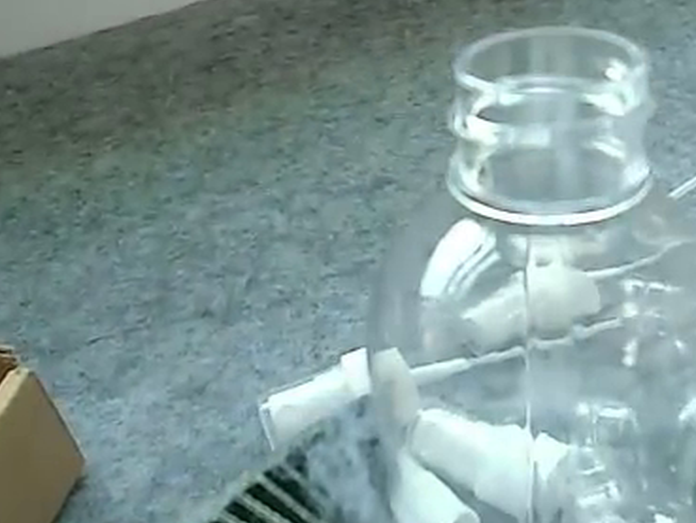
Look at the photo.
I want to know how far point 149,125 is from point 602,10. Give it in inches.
approx. 8.0 in

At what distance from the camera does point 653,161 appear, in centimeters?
approx. 29.6 cm

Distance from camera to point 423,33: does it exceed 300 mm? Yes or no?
yes

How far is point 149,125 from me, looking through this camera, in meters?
approx. 0.359 m

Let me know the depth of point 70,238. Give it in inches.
approx. 12.3 in

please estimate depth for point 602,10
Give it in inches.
approx. 14.9 in

